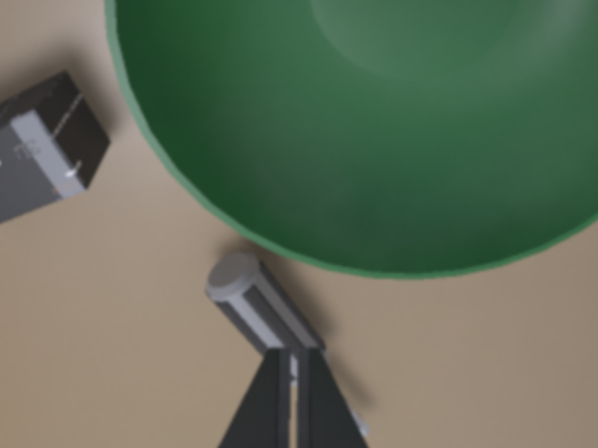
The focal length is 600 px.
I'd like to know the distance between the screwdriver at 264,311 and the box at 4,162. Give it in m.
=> 0.120 m
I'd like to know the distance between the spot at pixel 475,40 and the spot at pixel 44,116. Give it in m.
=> 0.149 m
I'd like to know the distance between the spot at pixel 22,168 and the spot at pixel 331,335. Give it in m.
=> 0.170 m
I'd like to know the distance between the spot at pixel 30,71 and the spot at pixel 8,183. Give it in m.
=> 0.044 m
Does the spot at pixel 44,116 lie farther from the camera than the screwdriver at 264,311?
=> No
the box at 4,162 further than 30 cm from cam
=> No
